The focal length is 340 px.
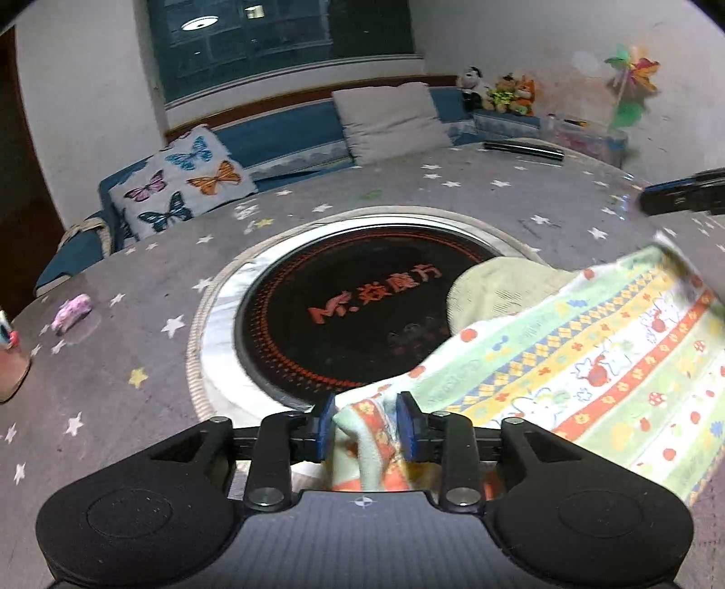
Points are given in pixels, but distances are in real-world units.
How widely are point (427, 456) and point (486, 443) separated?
0.062ft

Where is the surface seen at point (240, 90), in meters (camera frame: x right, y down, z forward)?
(-0.852, -1.549, 1.802)

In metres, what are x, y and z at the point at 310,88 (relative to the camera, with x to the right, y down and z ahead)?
(-0.394, -1.636, 1.973)

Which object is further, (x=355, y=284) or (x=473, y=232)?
(x=473, y=232)

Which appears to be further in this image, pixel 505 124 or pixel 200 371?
pixel 505 124

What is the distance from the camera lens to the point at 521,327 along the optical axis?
0.179m

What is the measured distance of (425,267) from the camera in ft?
0.935

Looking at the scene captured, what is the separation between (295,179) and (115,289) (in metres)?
1.376

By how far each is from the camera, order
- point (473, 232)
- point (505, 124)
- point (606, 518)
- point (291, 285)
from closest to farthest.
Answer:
point (606, 518) < point (291, 285) < point (473, 232) < point (505, 124)

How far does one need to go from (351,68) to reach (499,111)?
3.789ft

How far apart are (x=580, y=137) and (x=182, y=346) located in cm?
169.1

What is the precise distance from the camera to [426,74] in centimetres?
223.1

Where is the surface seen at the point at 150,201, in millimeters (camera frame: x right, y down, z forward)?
(-941, -506, 1189)

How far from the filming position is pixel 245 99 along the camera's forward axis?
1.851 metres

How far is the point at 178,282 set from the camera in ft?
1.044

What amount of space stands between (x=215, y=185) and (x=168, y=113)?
110.9 cm

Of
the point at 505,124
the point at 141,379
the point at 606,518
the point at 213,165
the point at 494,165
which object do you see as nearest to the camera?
the point at 606,518

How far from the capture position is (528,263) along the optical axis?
0.777ft

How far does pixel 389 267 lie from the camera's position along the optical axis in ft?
0.952

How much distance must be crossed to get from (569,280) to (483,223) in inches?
5.51

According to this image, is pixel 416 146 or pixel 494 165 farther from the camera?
pixel 416 146

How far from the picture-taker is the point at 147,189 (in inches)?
47.21

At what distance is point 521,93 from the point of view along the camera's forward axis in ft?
4.946
